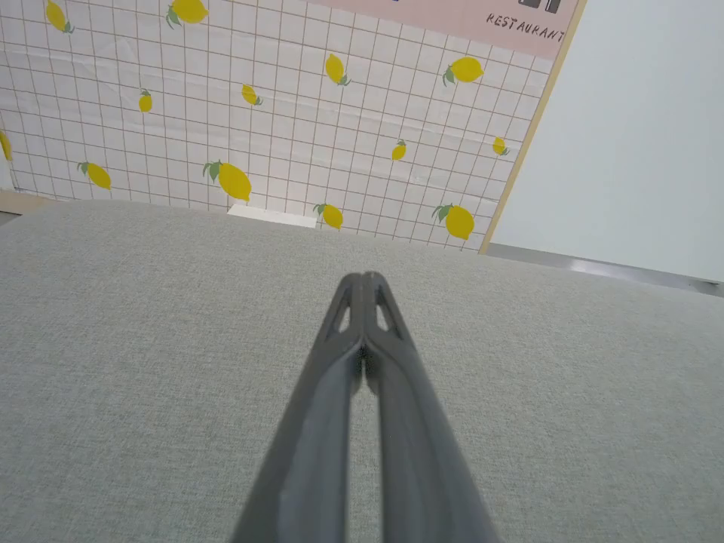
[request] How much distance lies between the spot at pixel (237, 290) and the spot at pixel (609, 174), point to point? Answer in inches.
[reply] 46.8
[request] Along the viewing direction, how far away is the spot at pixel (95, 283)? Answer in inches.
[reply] 11.3
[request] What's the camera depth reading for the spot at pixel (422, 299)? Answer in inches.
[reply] 13.7
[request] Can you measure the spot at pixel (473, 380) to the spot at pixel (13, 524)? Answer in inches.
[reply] 10.5
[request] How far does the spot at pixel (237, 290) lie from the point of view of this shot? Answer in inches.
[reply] 12.2
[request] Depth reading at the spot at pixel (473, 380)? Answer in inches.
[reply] 10.7
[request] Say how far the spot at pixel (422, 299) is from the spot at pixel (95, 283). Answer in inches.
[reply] 11.0
